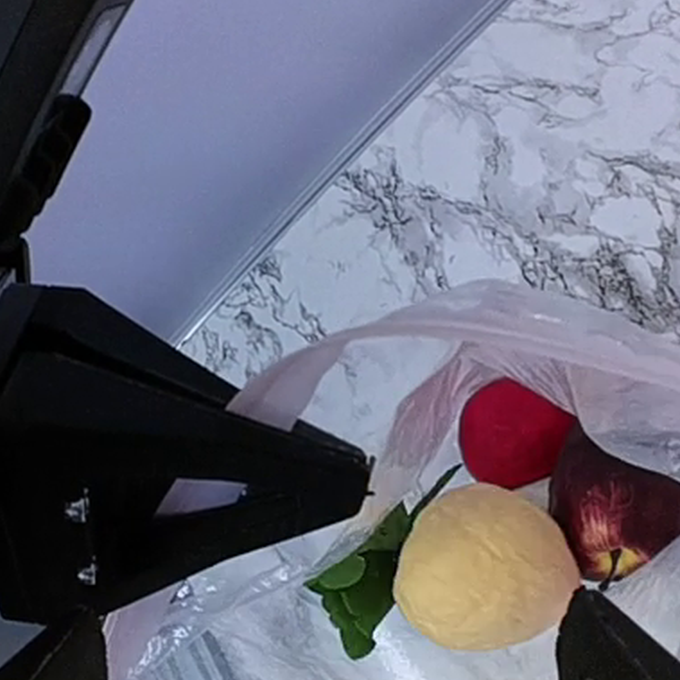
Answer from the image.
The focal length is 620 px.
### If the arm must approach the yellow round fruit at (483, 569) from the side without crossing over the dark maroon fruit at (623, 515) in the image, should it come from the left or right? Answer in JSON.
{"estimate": "left"}

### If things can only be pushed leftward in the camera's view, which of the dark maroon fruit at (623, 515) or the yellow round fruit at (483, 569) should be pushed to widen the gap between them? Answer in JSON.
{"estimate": "the yellow round fruit"}

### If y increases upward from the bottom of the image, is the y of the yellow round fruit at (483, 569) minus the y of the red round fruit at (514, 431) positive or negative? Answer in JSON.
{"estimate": "negative"}

